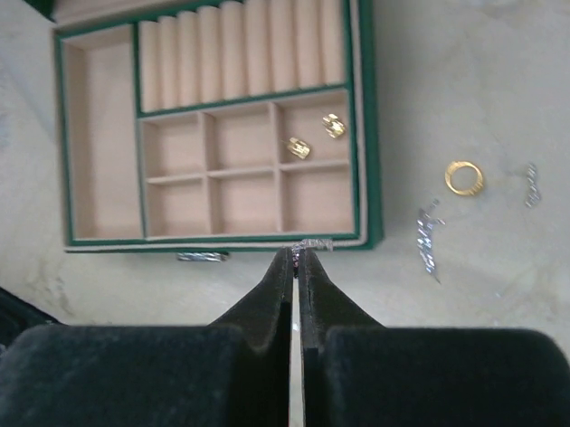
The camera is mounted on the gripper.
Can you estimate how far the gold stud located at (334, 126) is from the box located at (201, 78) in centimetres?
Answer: My estimate is 9.3 centimeters.
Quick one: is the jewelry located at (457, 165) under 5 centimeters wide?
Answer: Yes.
